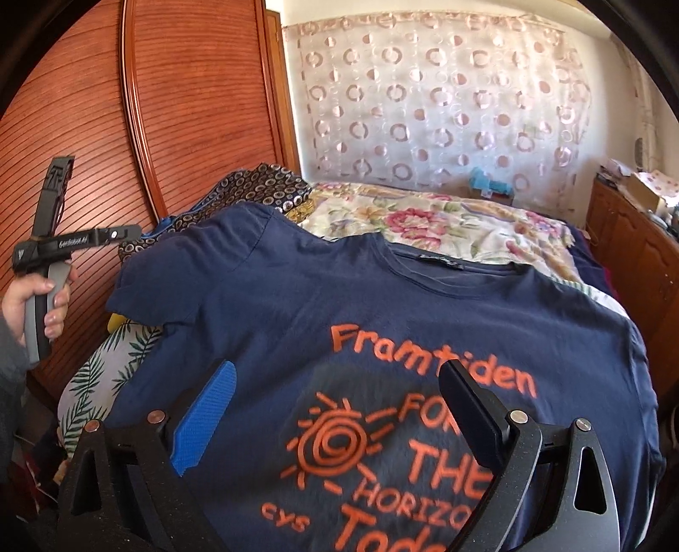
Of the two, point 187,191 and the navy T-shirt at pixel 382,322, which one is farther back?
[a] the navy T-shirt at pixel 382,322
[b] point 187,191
[b] point 187,191

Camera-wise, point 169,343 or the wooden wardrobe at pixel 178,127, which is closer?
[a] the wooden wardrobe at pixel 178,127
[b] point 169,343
[b] point 169,343

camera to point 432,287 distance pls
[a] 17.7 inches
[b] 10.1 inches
[b] 10.1 inches

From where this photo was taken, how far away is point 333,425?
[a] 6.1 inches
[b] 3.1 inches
[a] 6.1 inches

